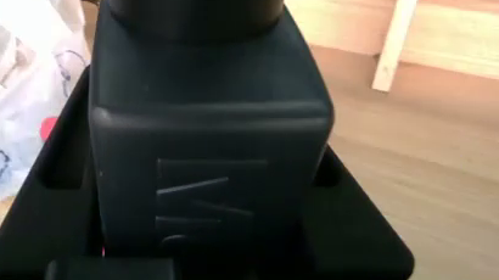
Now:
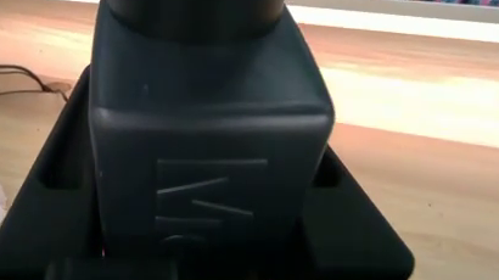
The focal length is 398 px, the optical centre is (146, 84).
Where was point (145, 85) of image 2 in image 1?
on the gripper
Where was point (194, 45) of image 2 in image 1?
on the gripper
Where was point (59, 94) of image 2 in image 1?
hidden
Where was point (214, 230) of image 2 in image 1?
on the gripper
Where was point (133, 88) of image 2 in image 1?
on the gripper
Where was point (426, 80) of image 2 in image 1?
out of view
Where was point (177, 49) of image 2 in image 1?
on the gripper
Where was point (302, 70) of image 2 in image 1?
on the gripper
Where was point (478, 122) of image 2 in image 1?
out of view
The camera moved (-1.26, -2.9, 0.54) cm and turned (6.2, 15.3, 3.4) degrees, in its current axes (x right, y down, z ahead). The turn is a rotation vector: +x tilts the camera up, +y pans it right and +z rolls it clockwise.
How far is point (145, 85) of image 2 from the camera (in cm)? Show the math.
In image 1: it moves with the camera, so can't triangulate
Estimated depth ≈ 6.2 cm
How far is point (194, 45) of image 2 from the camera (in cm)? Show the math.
In image 1: it moves with the camera, so can't triangulate
Estimated depth ≈ 6.8 cm
